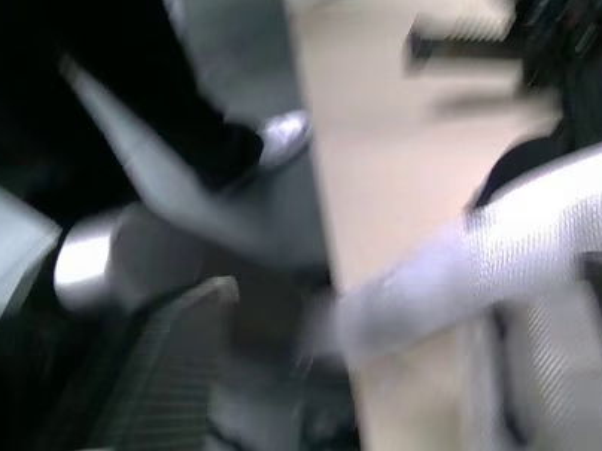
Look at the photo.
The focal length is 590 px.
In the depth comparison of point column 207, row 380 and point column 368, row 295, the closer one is point column 207, row 380.
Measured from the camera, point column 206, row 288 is 10.4 cm away.
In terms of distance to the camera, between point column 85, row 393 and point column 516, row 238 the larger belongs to point column 516, row 238.
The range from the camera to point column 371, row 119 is 23.7 cm.
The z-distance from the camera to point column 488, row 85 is 23.7 cm.
